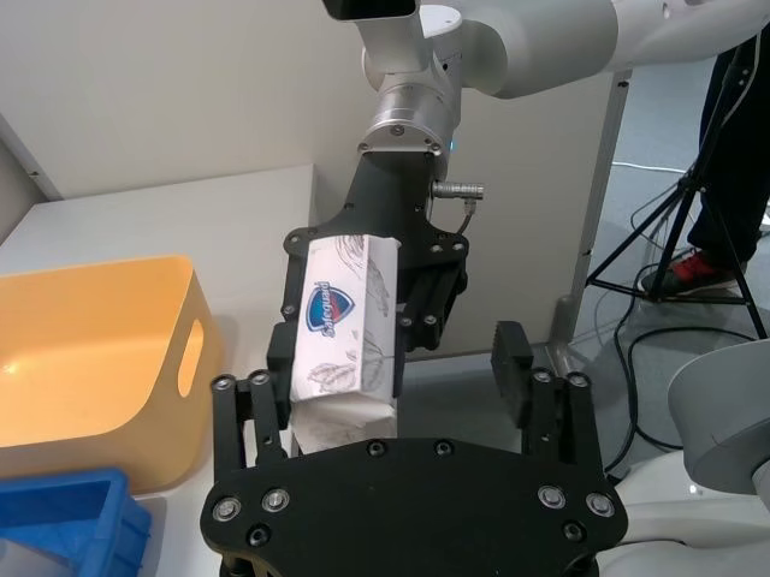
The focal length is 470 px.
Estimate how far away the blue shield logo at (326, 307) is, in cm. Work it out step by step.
Actual span ~ 1.4 cm
Opposite edges: (313, 329), (338, 290)
Span in the image = sqrt((338 - 313)**2 + (329 - 290)**2) = 46 px
Depth = focal length * actual span / span in the image = 470 * 1.4 / 46 = 14.3 cm
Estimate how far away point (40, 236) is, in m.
0.824
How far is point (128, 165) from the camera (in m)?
0.887
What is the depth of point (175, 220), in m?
0.807
